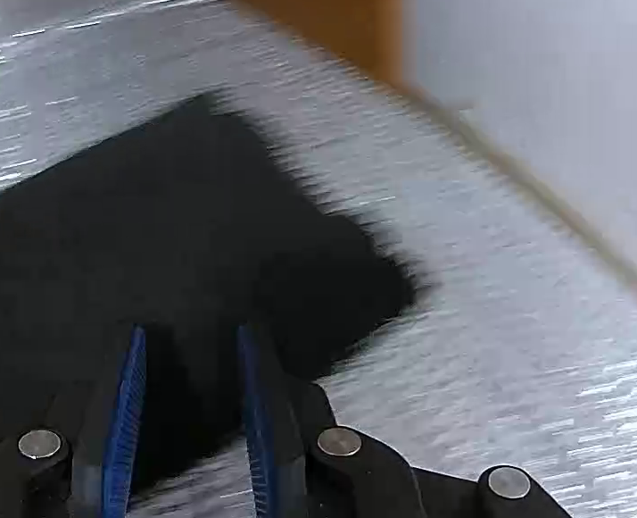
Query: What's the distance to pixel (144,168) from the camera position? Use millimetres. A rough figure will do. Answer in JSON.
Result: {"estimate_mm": 197}
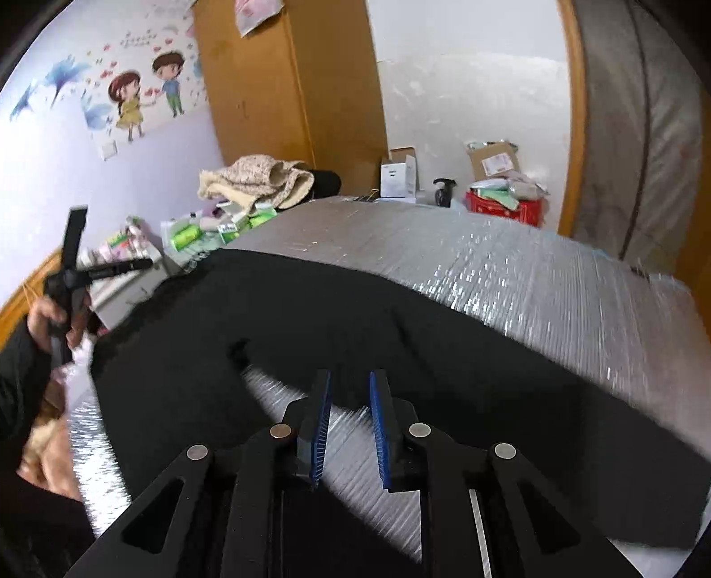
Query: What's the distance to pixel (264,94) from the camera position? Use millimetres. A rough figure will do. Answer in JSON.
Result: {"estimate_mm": 954}
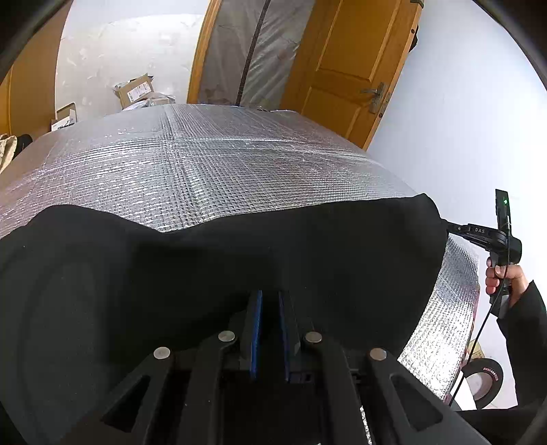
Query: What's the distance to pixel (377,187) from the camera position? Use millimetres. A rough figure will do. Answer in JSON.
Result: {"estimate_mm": 332}
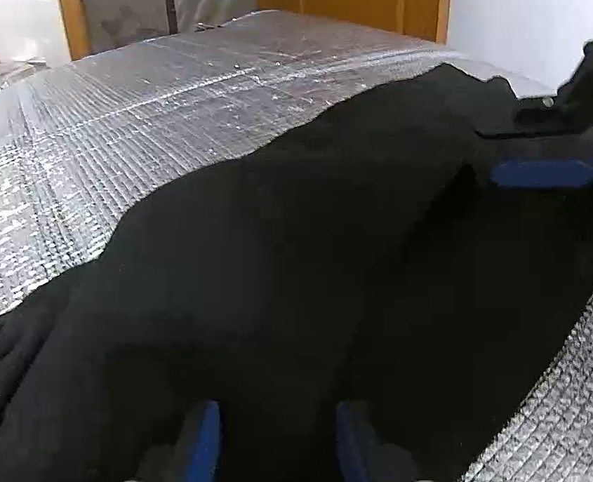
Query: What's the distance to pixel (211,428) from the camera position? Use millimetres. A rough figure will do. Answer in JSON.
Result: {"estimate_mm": 96}
